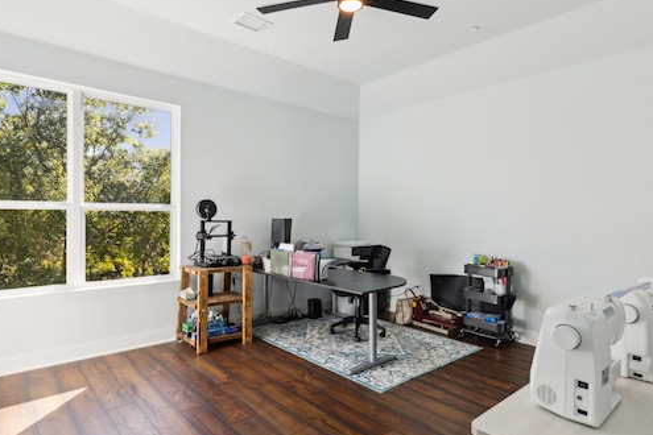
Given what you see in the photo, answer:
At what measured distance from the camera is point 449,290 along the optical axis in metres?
4.44

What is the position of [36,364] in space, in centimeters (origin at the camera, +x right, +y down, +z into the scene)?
(-243, 123, 312)

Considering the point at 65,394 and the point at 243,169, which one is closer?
the point at 65,394

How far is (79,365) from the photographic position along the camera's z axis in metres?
3.21

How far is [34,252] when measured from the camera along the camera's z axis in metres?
3.24

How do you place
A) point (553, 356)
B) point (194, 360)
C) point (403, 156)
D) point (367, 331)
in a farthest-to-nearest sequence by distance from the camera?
point (403, 156)
point (367, 331)
point (194, 360)
point (553, 356)

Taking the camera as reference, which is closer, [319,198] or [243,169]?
[243,169]

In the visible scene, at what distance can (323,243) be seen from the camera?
5284 mm

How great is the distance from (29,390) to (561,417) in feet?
11.1

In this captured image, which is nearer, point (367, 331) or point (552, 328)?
point (552, 328)

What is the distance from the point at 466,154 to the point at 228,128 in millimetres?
2765

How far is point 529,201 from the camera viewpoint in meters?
3.99

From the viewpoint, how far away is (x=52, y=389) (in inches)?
110

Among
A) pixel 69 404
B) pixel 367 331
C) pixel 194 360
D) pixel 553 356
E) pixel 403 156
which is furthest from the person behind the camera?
pixel 403 156

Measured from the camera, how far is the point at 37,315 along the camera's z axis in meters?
3.15

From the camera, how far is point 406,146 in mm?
5078

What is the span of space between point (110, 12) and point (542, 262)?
179 inches

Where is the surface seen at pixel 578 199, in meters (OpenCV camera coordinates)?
(2.39, -0.17, 3.66)

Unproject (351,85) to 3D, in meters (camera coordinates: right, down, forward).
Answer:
(0.32, -1.73, 4.96)

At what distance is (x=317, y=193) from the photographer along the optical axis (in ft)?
17.0

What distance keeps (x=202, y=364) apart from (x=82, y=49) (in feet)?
9.75

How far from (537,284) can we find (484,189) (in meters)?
1.14

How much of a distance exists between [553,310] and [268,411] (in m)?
1.99
